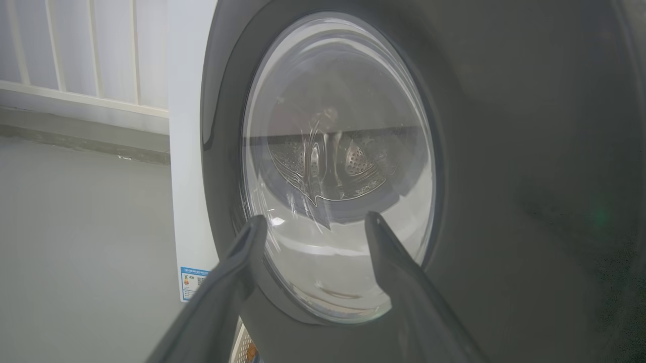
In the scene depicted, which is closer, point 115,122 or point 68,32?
point 68,32

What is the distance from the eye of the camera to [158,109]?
3.681 ft

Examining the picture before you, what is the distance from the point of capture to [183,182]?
1.424 ft

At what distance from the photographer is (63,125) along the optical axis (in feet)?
3.717

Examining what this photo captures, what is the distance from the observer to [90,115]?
1.176 metres

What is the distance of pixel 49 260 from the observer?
1.977ft

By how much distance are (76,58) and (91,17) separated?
0.632ft

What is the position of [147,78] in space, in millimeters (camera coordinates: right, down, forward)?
(-768, -421, 1068)

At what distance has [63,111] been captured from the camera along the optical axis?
115.3 cm

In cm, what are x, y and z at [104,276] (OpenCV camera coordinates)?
(-54.7, 25.7, 60.0)

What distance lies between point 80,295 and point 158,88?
87.7 cm

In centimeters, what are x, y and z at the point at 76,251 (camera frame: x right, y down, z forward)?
(-66.8, 21.2, 64.6)

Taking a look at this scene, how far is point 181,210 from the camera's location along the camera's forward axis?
0.458 m

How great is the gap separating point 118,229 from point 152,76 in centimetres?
68.4

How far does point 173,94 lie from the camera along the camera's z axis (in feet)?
1.221

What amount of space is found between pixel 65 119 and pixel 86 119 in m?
0.111

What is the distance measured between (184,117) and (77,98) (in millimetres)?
1166

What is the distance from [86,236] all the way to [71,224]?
0.276 feet

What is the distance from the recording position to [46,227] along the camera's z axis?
2.283ft
